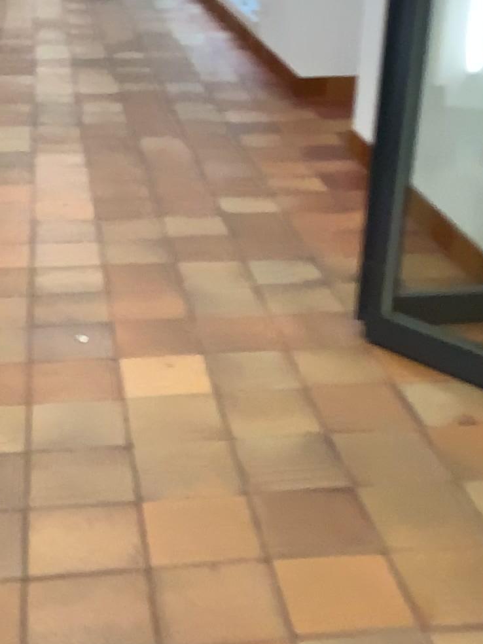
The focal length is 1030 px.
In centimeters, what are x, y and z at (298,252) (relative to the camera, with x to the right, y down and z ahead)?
(21, -25, 383)

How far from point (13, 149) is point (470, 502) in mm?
3257

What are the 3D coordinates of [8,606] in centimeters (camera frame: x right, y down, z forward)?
(-46, 56, 198)

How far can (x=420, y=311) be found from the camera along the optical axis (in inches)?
124

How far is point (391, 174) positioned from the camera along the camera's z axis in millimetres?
2933

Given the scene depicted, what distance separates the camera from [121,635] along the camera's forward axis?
1.92 meters

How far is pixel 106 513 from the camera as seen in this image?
228 centimetres

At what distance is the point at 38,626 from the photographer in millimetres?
1932

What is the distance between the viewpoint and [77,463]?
2.46 metres

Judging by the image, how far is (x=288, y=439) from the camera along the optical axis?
2.59 meters

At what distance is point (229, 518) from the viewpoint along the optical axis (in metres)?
2.28

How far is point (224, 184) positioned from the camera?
14.9 ft

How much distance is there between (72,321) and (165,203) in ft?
3.89

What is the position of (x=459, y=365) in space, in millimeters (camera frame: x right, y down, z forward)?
(607, 123, 2895)
